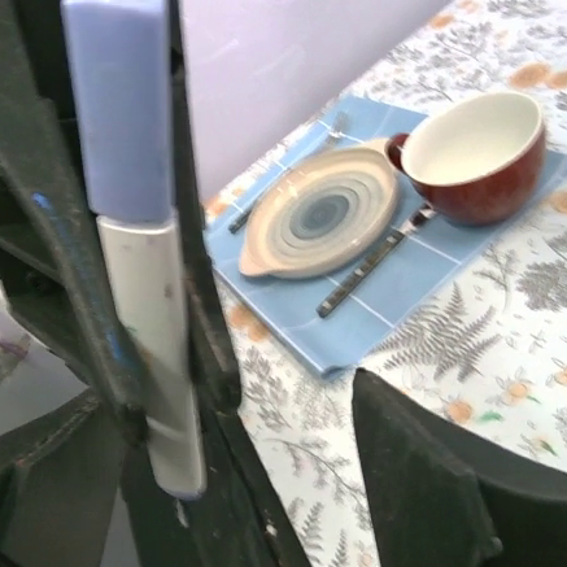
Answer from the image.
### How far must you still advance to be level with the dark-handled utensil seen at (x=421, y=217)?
12.6 in

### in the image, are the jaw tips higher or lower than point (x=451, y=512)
higher

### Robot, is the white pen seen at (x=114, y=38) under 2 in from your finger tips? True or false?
false

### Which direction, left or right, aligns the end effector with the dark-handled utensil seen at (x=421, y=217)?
right

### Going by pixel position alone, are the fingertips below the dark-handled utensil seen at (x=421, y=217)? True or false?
true

